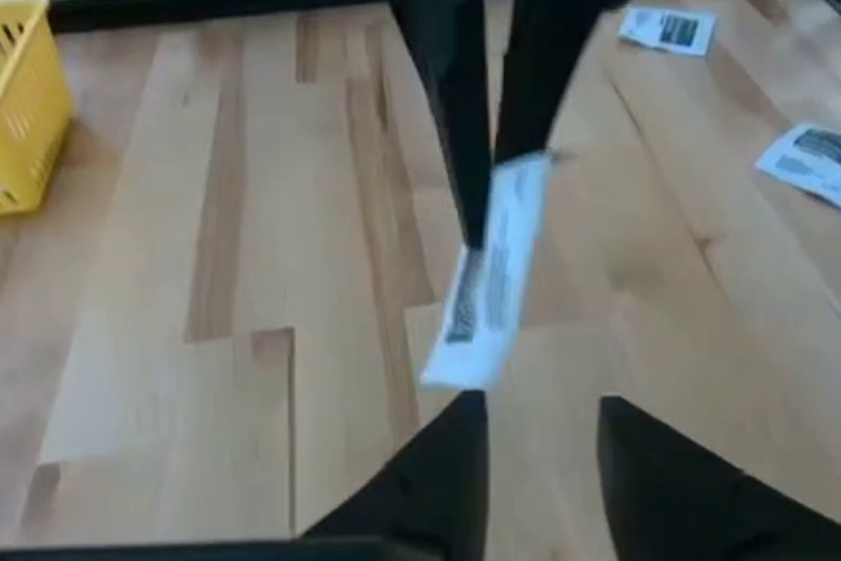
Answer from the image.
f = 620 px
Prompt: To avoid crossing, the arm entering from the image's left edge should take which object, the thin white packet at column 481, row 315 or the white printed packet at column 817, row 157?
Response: the thin white packet

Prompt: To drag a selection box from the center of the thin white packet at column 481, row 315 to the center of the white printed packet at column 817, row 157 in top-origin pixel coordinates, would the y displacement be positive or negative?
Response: negative

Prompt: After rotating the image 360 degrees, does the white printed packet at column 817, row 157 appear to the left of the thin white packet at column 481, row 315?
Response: no

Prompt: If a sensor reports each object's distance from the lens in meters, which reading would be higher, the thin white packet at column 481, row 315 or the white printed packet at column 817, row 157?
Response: the white printed packet

